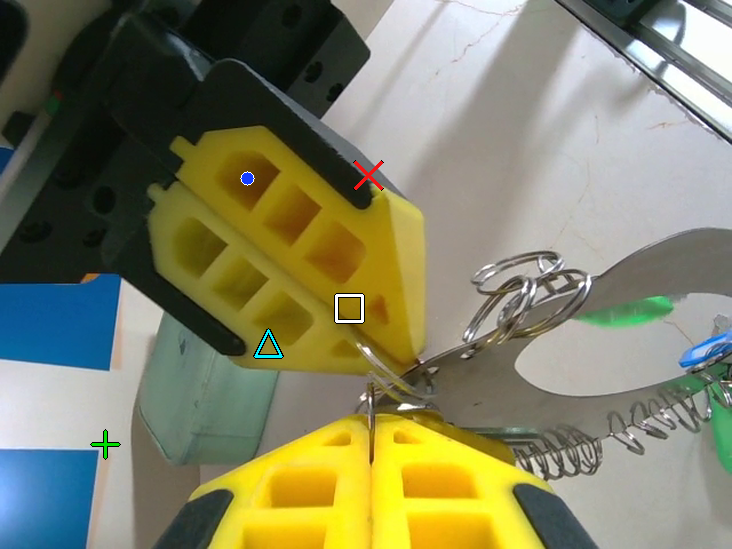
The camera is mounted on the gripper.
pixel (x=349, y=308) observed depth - 9.3 centimetres
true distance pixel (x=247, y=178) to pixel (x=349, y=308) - 3.3 centimetres
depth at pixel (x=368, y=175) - 9.2 centimetres
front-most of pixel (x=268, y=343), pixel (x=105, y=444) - pixel (x=268, y=343)
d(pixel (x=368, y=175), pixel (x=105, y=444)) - 71.0 centimetres
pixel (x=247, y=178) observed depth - 9.1 centimetres
